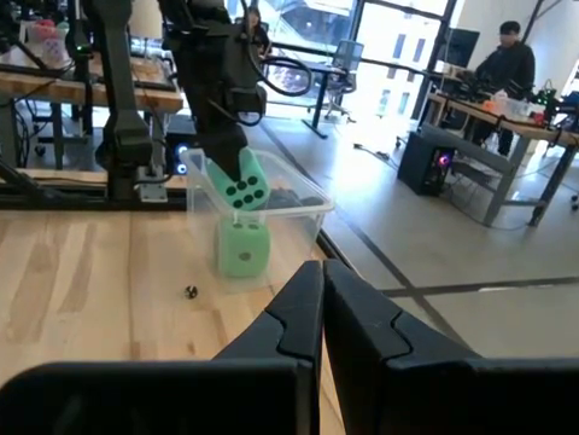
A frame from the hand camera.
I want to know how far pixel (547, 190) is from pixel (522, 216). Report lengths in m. 0.320
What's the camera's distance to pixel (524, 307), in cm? 226.7
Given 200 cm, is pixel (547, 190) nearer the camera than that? No
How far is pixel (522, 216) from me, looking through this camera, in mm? 3538
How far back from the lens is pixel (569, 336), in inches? 82.9
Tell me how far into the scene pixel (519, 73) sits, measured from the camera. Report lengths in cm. 334.5
